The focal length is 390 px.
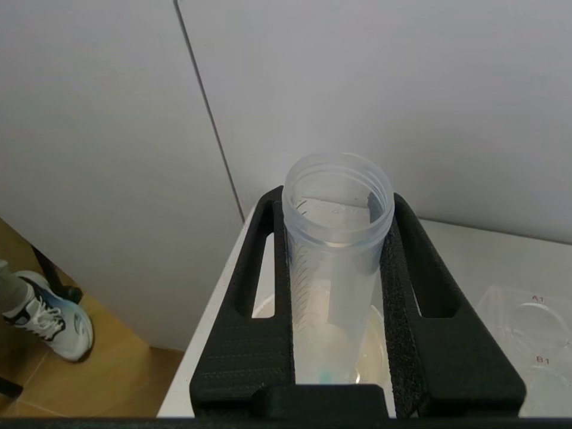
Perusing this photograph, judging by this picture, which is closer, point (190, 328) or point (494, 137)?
point (494, 137)

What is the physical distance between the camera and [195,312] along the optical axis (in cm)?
77.0

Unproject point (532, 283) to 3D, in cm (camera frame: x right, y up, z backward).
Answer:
(20.4, -5.7, -30.9)

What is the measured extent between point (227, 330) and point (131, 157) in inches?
14.84

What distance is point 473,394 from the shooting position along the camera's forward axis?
62 mm

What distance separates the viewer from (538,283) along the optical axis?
12.13 inches

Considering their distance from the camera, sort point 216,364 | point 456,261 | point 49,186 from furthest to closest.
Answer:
1. point 49,186
2. point 456,261
3. point 216,364

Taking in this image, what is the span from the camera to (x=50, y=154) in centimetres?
45.4

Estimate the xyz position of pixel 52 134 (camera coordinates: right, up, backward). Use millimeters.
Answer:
(-252, 86, -420)

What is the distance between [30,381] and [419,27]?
1.292 meters

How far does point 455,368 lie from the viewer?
2.62 inches

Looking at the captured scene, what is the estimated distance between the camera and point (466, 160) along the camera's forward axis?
29.4 centimetres

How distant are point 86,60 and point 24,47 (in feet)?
0.190

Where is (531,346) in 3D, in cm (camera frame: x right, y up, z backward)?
(13.7, -7.4, -21.0)

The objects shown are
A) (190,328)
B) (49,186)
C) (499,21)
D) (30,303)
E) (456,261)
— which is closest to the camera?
(499,21)

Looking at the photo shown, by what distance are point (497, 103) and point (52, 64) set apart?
1.161ft

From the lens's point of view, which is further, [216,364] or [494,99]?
[494,99]

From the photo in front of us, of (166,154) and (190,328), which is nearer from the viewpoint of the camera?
(166,154)

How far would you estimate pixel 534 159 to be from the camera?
27.6 centimetres

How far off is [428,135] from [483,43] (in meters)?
0.077

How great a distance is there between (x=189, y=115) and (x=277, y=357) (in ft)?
0.982

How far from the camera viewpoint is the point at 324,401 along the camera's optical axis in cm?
6.0

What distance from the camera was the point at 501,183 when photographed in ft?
0.993
